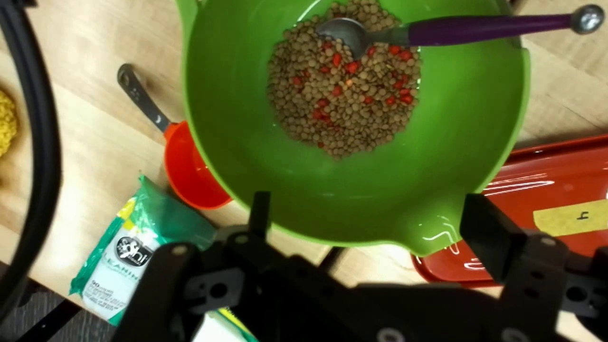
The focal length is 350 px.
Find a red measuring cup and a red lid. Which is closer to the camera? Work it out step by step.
Red measuring cup: pixel (197, 188), depth ≈ 29.3 cm
Red lid: pixel (552, 176), depth ≈ 26.4 cm
Depths: 26.4 < 29.3
Answer: red lid
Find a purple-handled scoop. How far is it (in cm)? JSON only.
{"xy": [448, 30], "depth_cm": 17.9}
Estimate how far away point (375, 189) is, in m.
0.269
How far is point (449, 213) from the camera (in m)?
0.212
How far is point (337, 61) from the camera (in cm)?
25.2
